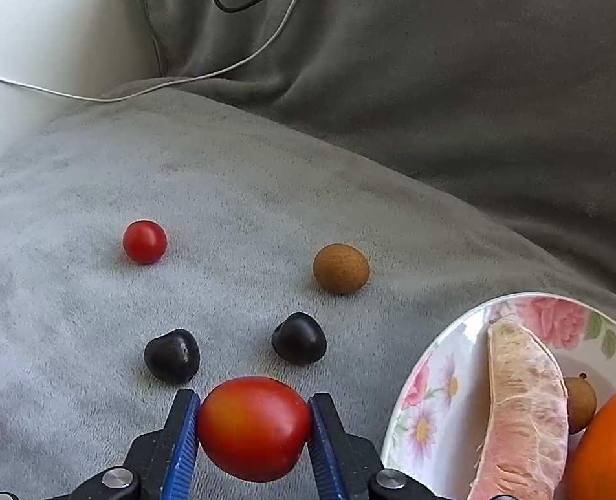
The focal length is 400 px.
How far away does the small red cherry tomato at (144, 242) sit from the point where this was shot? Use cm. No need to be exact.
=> 21 cm
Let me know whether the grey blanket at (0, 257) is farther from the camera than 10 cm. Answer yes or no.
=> yes
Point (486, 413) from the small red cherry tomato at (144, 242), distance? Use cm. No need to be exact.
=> 19 cm
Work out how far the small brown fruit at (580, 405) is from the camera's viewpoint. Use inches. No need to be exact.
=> 5 in
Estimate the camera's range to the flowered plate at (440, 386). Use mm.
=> 145 mm
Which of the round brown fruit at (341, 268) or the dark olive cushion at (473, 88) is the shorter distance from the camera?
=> the round brown fruit
